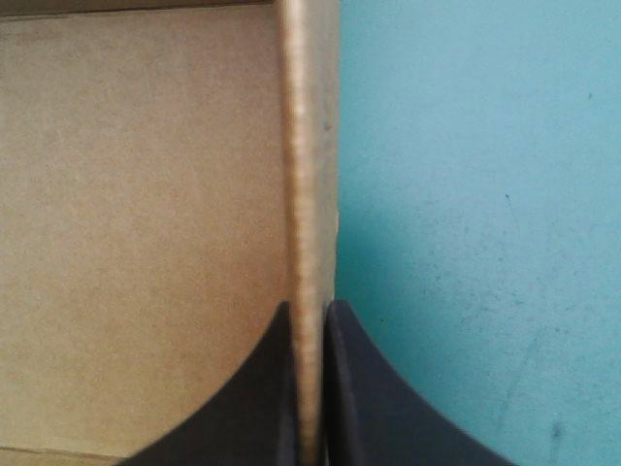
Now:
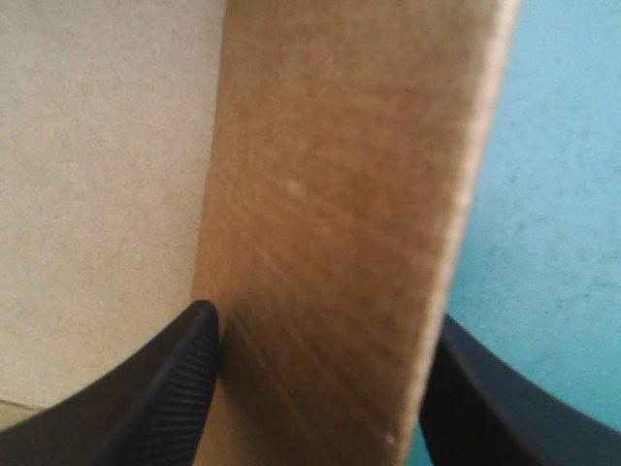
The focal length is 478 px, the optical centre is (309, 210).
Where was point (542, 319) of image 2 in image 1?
[455, 329]
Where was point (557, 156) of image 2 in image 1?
[454, 241]
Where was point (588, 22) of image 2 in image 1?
[462, 179]
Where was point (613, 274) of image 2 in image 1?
[490, 303]
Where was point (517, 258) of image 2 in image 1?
[439, 295]
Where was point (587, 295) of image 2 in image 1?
[478, 315]
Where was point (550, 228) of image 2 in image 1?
[455, 278]
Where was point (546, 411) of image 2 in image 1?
on the gripper
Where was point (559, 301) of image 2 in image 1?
[463, 318]
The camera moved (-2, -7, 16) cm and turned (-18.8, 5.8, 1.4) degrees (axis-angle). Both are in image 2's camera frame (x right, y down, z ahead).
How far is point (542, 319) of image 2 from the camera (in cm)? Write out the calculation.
In image 1: (455, 329)
Lens distortion: small
Corrected for the turn = (455, 329) rotated by (18.8, -5.8, -1.4) degrees = (401, 166)
Disparity in y = 166 − 319 = -153 px
Pixels from centre = 166 − 210 = -44 px
Depth = (focal length × move down − pixels from centre × move ahead) / disparity = (478 × (-7) − (-44) × 16) / (-153) = (-3346 − (-704)) / (-153) = -2642 / (-153) = 17.3 cm
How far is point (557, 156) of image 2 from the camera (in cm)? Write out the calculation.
In image 1: (454, 241)
Lens distortion: small
Corrected for the turn = (454, 241) rotated by (18.8, -5.8, -1.4) degrees = (405, 79)
Disparity in x = 405 − 557 = -152 px
Pixels from centre = 405 − 309 = 96 px
Depth = (focal length × move right − pixels from centre × move ahead) / disparity = (478 × (-2) − 96 × 16) / (-152) = (-956 − 1536) / (-152) = -2492 / (-152) = 16.4 cm
